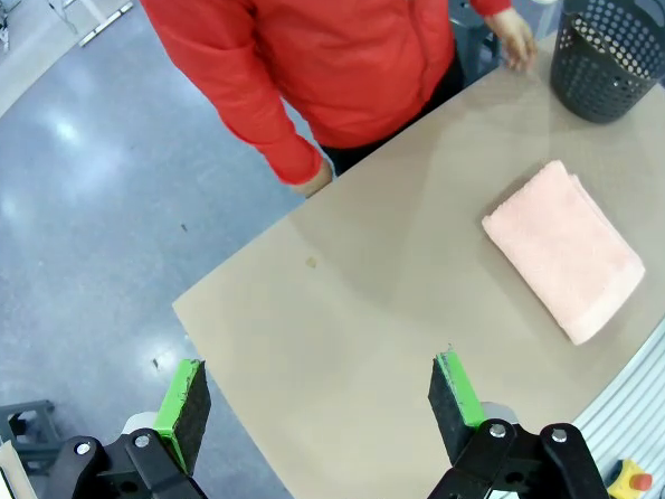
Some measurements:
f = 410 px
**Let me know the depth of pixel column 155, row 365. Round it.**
1.59 metres

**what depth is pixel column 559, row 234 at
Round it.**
0.60 metres

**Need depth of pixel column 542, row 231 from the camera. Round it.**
0.60 metres

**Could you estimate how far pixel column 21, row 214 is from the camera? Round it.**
1.96 metres

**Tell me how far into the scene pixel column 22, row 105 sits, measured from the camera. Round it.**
2.30 metres

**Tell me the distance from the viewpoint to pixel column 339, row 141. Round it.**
0.79 metres

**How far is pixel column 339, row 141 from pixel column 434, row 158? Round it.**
0.19 metres

